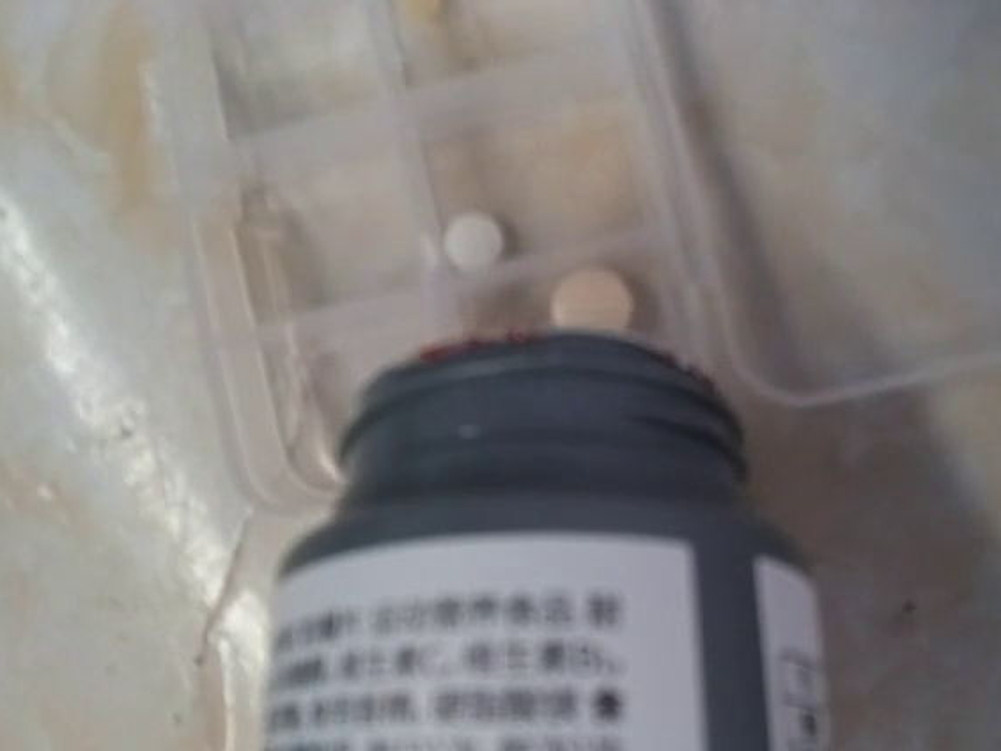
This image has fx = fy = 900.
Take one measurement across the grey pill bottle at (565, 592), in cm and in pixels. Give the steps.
Physical size ~ 4.5 cm
Edges: (277, 592), (812, 592)
Size in the image = 812 - 277 = 535 px
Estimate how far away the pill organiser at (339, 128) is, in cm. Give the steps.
Physical size ~ 7.7 cm
Edges: (190, 266), (685, 152)
Size in the image = sqrt((685 - 190)**2 + (266 - 152)**2) = 508 px
Distance from the camera = focal length * physical size / size in the image = 900 * 7.7 / 508 = 13.6 cm
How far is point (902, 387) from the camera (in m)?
0.128
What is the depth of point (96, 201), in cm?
13.5
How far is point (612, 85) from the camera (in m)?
0.129
